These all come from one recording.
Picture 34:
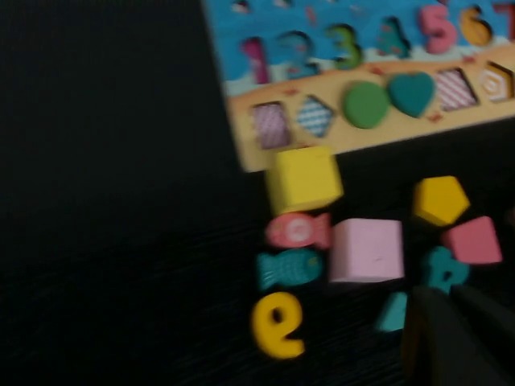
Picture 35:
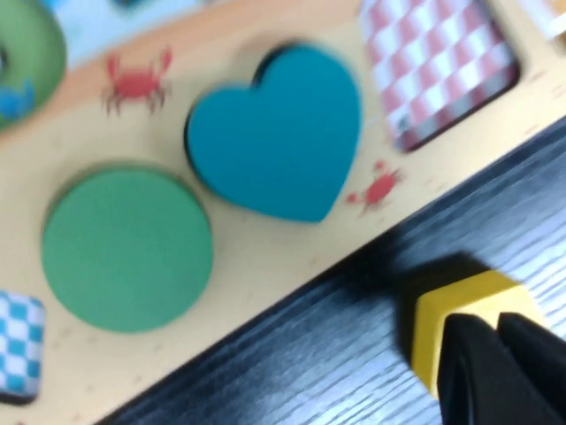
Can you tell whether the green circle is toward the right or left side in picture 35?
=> left
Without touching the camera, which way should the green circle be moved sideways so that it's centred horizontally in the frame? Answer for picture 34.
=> left
